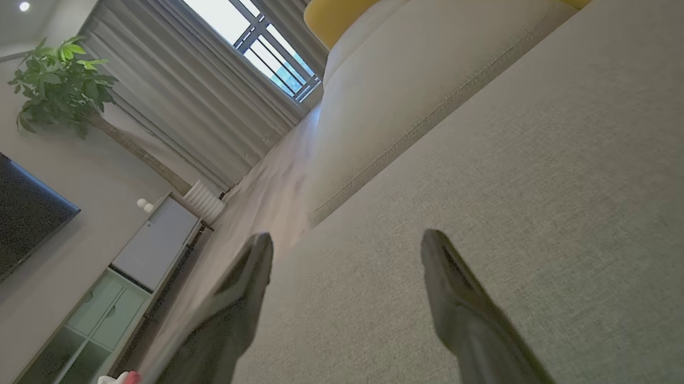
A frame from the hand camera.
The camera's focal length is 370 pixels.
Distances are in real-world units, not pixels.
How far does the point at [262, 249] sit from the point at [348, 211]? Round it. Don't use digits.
thirty-four centimetres
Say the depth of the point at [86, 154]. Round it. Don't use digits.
three hundred fifteen centimetres
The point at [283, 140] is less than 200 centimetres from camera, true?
no
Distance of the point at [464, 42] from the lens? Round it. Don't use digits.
sixty-three centimetres
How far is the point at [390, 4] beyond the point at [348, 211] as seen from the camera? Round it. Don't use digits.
one hundred thirty-nine centimetres
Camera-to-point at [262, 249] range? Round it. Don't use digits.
ten centimetres
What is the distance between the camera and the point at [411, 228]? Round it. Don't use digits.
thirty centimetres
